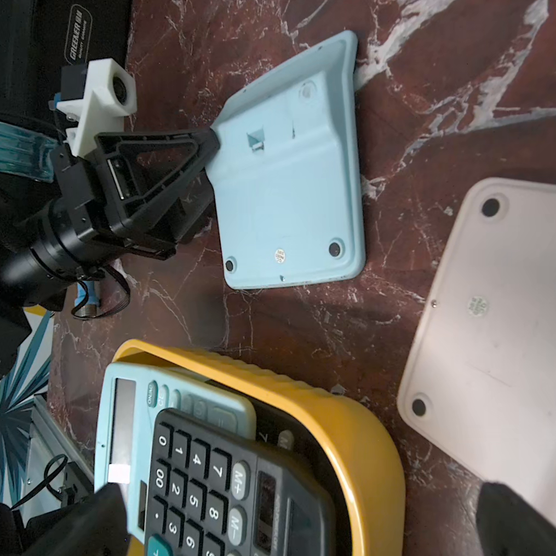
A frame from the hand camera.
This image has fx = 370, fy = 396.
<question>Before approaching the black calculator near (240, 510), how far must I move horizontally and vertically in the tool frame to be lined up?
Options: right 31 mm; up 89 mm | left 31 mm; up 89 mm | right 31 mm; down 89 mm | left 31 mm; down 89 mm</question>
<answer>left 31 mm; down 89 mm</answer>
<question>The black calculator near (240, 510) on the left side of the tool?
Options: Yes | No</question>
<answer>Yes</answer>
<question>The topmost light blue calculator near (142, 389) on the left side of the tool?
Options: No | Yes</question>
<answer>Yes</answer>
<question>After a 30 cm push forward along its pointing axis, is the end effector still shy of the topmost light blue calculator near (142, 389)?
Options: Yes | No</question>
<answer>No</answer>
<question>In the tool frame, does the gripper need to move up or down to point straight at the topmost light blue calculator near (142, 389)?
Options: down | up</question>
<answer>down</answer>
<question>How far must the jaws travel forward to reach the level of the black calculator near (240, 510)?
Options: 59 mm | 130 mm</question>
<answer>59 mm</answer>
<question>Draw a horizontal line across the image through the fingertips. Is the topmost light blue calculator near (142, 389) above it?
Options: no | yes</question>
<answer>yes</answer>
